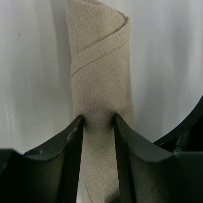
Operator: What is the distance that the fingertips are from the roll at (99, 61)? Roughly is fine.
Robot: 2 in in a straight line.
